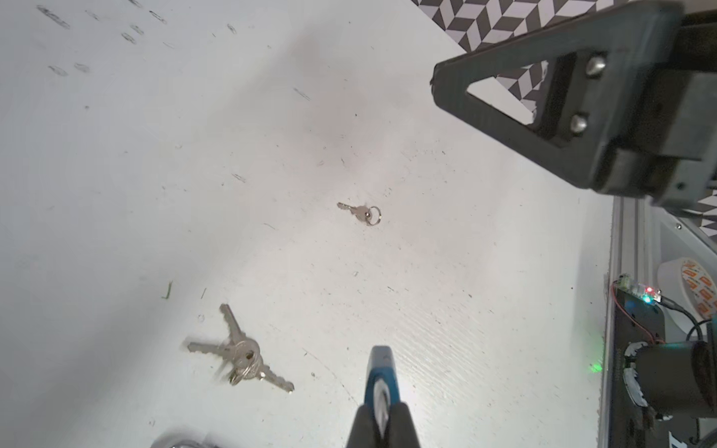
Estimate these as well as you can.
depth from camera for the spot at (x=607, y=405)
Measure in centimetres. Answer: 31.2 centimetres
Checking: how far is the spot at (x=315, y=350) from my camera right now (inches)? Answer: 9.0 inches
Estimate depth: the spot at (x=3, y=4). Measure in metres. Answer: 0.232 metres
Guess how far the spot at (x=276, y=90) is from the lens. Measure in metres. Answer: 0.292 metres
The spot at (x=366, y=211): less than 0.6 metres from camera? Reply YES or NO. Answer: YES
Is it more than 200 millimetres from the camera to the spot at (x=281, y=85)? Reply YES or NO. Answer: YES
